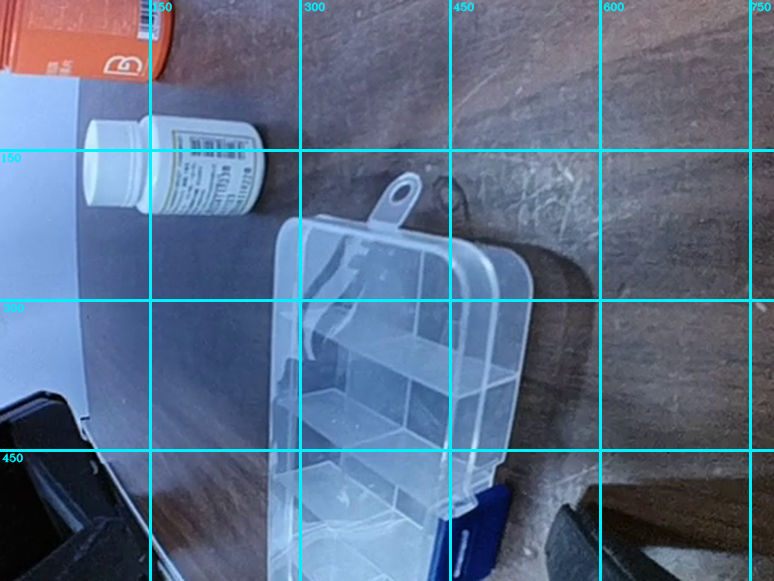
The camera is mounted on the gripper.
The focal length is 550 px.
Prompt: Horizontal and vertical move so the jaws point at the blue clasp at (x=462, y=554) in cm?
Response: right: 2.5 centimetres and down: 0.9 centimetres

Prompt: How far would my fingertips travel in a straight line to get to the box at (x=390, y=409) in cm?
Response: 4.9 centimetres

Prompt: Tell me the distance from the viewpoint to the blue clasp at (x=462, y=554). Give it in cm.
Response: 10.0 centimetres

